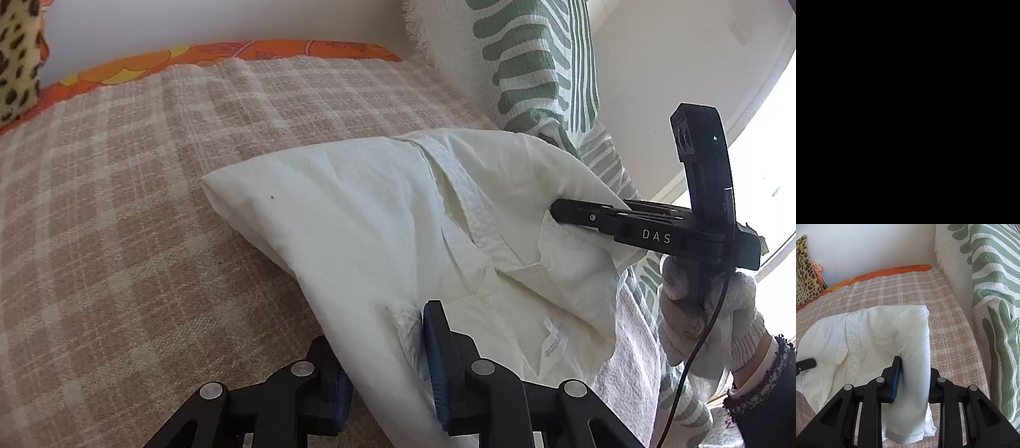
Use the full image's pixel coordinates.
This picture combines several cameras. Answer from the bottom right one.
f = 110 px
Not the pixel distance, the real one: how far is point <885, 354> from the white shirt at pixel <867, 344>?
0.034 m.
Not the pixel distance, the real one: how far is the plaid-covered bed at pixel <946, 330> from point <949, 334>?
0.008 m.
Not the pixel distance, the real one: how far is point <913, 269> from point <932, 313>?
0.214 m.
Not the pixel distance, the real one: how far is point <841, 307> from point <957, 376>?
0.329 m.
